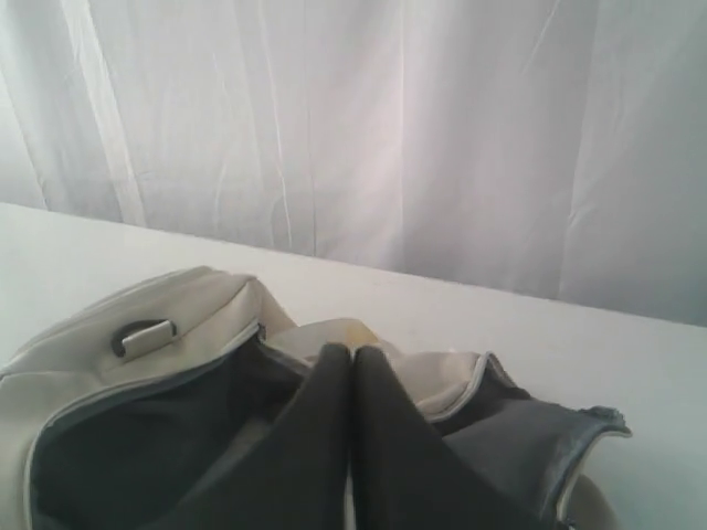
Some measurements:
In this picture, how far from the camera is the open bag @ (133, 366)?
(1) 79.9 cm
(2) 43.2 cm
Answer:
2
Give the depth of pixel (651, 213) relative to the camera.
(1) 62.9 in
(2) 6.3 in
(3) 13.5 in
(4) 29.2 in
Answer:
4
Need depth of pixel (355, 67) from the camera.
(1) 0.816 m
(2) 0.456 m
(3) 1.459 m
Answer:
1
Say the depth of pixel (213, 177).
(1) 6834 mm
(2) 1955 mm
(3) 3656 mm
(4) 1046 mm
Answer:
4
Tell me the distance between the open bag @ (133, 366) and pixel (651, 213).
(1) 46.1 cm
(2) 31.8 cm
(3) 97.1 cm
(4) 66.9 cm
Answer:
4
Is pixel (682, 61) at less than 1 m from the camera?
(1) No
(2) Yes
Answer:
2
